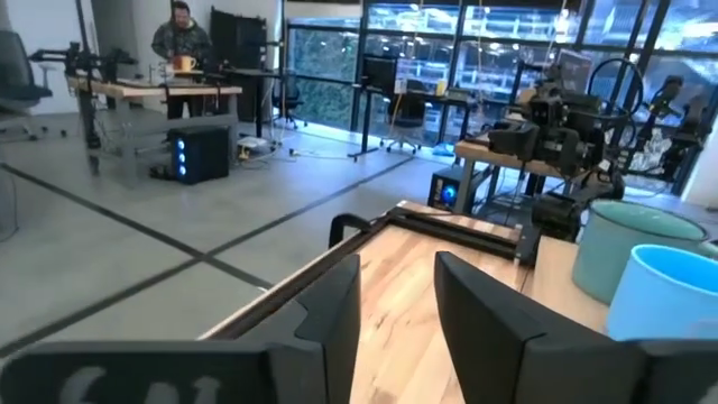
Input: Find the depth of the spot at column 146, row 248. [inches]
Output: about 89.7in
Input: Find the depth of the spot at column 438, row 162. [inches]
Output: about 196.7in
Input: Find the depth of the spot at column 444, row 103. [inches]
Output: about 151.1in
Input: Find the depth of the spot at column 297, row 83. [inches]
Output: about 221.1in
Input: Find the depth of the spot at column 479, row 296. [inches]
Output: about 2.9in
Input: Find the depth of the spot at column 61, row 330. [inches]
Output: about 62.3in
